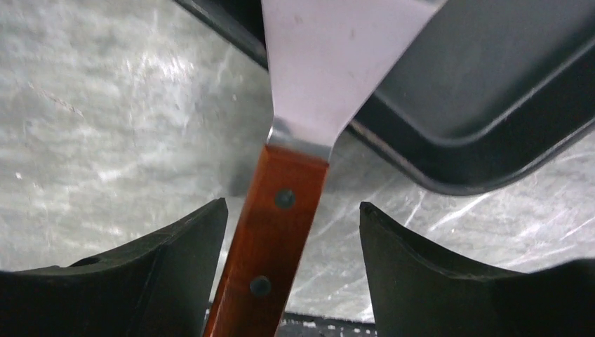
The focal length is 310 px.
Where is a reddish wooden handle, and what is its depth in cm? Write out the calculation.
Pixel: (288, 182)
Edge pixels: (233, 238), (300, 259)
Size in the image = sqrt((300 - 233)^2 + (259 - 238)^2) = 70 px
Real size: about 2.6 cm
Depth = focal length * real size / size in the image = 310 * 2.6 / 70 = 11.5 cm
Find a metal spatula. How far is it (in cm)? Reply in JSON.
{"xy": [337, 40], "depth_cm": 9.0}
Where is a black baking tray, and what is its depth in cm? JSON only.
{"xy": [480, 104], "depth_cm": 13.9}
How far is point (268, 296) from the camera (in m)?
0.110
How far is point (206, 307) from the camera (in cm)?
12.4
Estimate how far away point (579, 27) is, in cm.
12.1
